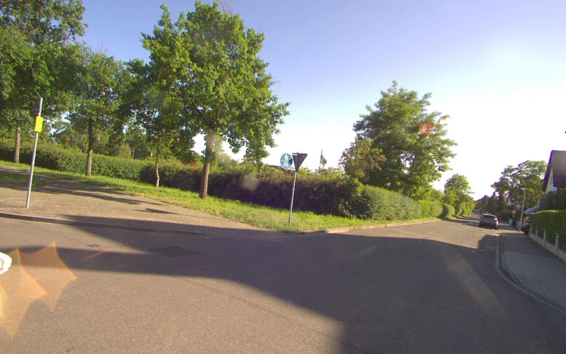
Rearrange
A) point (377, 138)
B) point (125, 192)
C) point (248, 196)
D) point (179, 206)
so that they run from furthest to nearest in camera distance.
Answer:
point (377, 138) > point (248, 196) > point (125, 192) > point (179, 206)

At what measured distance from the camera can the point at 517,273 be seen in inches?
313

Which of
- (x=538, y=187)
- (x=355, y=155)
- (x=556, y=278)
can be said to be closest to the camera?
(x=556, y=278)

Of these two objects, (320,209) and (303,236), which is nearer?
(303,236)

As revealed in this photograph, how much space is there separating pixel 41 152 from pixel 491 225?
50.0m

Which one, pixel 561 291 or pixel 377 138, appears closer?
pixel 561 291

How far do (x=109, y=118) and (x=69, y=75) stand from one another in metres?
10.8

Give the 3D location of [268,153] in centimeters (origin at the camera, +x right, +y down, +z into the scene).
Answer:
(-65, -127, 1230)

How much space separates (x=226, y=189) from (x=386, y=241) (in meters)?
14.2

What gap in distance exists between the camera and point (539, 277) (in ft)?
25.6

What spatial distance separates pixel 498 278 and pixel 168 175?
87.0 ft

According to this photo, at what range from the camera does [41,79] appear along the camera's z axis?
1164cm

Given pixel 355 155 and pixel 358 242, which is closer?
pixel 358 242

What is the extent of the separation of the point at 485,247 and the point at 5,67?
2163 centimetres

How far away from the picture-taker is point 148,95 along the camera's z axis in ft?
39.5

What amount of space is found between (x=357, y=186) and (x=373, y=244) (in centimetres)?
761

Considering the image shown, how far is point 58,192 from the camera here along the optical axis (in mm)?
12136

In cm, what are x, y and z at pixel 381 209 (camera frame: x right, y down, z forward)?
(618, 151, 1846)

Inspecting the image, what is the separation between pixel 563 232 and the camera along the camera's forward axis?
12.4 metres

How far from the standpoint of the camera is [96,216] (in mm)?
8404

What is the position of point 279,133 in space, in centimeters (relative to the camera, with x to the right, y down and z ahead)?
(-29, -283, 1659)

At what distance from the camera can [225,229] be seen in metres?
9.57

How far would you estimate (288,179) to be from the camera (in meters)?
21.7
